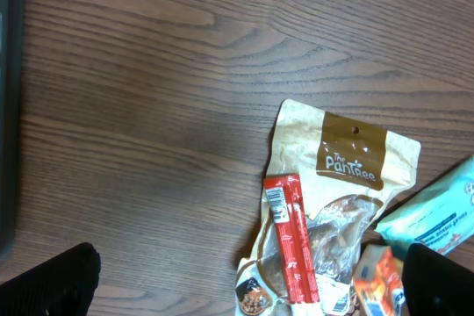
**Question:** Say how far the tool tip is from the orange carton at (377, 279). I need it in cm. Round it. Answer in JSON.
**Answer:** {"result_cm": 26}

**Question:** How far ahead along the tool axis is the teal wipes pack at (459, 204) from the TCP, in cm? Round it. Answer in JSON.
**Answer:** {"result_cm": 17}

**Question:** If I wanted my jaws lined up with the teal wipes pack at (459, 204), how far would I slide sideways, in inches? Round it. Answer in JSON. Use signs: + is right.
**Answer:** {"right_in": 9}

